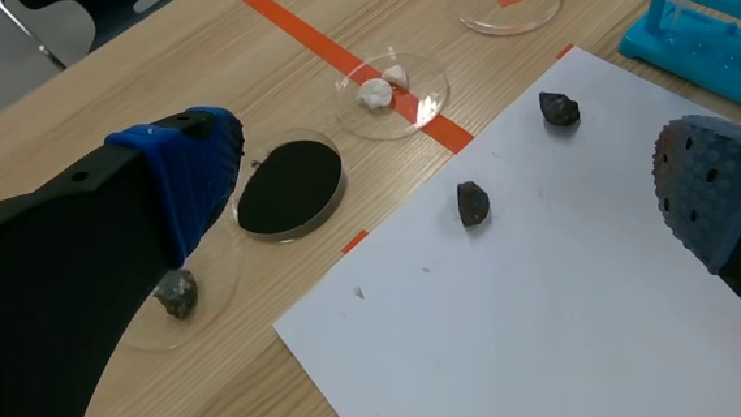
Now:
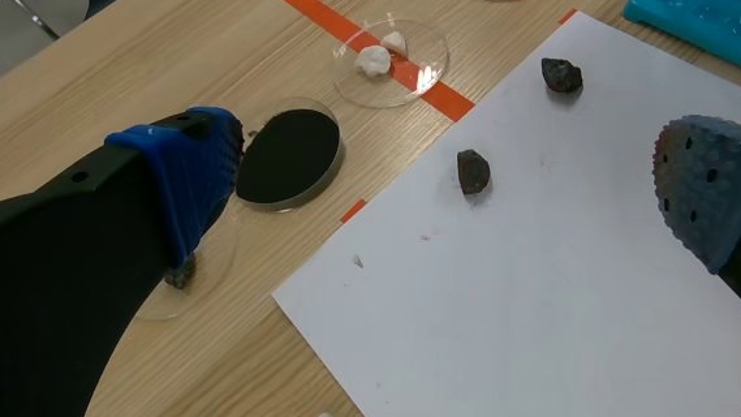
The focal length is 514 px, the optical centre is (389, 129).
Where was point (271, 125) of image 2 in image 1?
[274, 156]
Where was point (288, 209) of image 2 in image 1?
[290, 239]
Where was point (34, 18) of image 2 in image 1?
[41, 48]
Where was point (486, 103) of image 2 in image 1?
[485, 135]
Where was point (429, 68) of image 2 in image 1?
[429, 101]
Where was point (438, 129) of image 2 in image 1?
[438, 161]
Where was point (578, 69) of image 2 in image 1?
[576, 103]
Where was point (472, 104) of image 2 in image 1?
[471, 137]
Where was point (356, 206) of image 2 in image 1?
[357, 237]
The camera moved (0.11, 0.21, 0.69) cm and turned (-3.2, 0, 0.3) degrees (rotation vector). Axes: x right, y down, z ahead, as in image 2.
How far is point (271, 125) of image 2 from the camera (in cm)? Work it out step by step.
Same point in image 1: (274, 156)
Lens distortion: small
With the camera's turn undone = (274, 156) rotated by (3.2, 0, -0.3) degrees = (274, 128)
Parallax in x = 274 − 271 = 3 px, too small to triangulate
Estimated depth ≈ 38.1 cm
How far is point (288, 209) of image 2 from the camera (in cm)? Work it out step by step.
Same point in image 1: (290, 239)
Lens distortion: small
With the camera's turn undone = (290, 239) rotated by (3.2, 0, -0.3) degrees = (292, 210)
Parallax in x = 292 − 288 = 4 px, too small to triangulate
Estimated depth ≈ 33.9 cm
